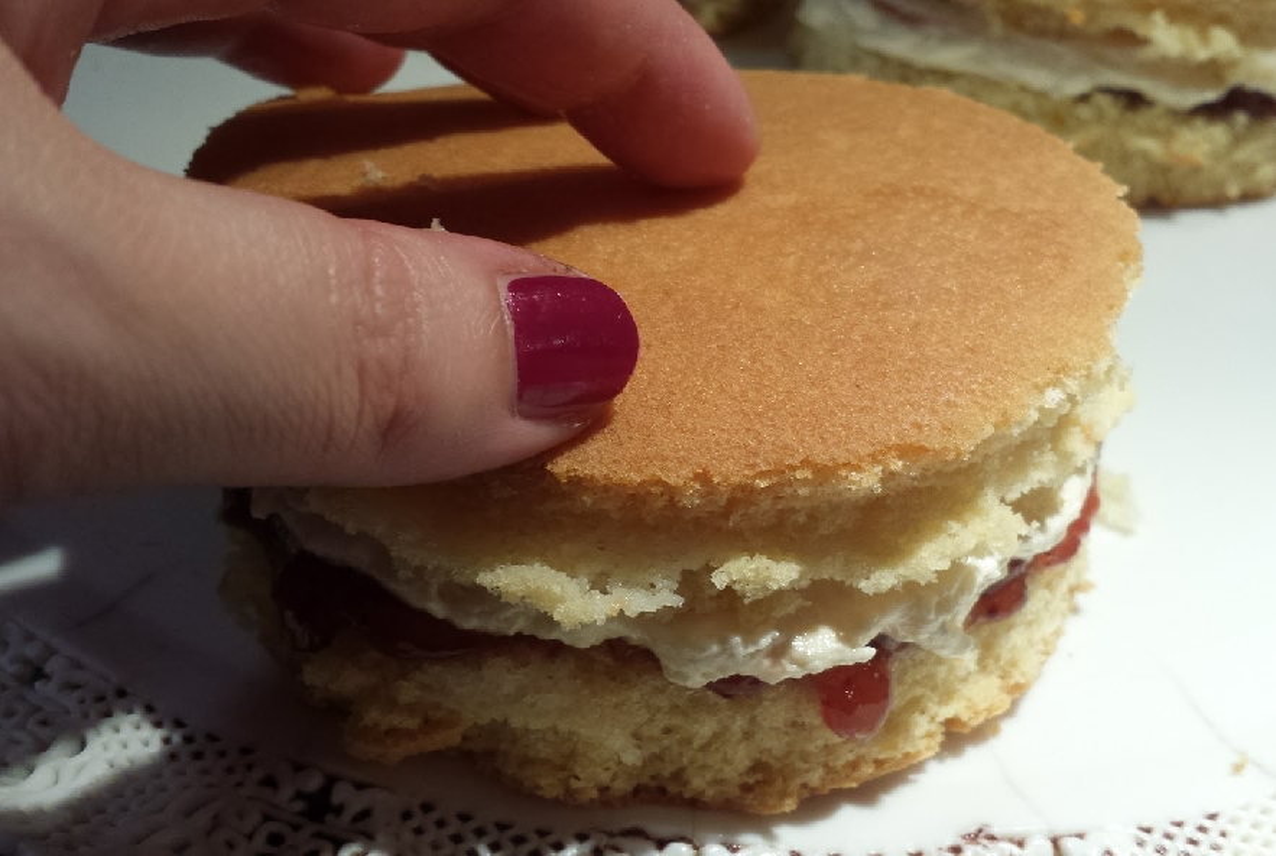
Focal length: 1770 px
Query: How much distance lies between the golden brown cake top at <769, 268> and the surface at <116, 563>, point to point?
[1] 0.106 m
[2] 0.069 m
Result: [2]
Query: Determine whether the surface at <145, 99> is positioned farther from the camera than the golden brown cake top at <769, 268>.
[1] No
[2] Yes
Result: [2]
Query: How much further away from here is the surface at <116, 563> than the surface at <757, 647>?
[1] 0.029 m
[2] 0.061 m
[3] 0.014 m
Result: [1]
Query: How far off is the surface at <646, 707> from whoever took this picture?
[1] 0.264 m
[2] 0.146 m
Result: [2]
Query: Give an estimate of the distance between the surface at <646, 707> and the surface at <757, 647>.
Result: 0.012 m
